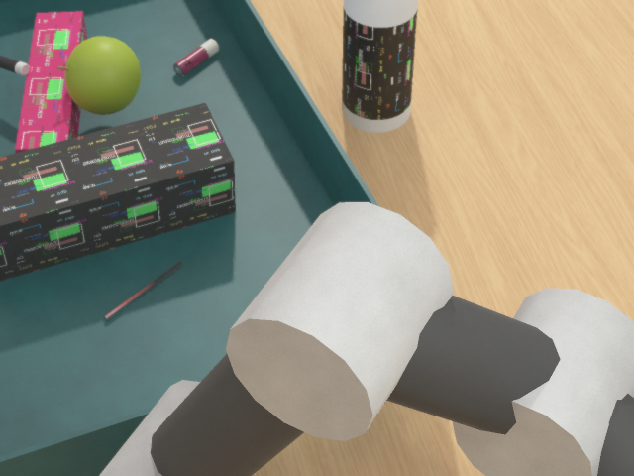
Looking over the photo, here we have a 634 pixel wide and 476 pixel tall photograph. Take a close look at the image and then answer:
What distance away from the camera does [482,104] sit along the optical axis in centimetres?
118.8

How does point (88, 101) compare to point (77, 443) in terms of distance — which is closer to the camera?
point (77, 443)

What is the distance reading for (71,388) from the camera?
96.1 centimetres

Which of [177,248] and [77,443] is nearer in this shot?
[77,443]

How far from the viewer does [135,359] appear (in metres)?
0.979

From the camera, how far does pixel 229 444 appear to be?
651 millimetres

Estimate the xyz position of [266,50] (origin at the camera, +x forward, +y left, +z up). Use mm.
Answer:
(1153, 45, 170)

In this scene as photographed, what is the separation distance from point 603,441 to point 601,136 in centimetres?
59.1

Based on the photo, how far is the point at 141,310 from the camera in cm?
101.3

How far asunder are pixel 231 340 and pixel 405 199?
559 millimetres

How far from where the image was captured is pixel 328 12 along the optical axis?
1286mm

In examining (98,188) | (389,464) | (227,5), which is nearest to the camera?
(389,464)

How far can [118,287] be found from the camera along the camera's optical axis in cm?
103.0

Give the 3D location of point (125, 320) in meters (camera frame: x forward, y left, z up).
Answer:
(1.006, 0.152, -0.065)

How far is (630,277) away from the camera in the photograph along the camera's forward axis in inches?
40.95

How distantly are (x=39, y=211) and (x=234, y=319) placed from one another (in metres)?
0.175

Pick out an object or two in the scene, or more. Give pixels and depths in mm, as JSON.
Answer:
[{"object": "box", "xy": [48, 82], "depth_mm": 1147}]

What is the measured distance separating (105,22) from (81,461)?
1.802ft
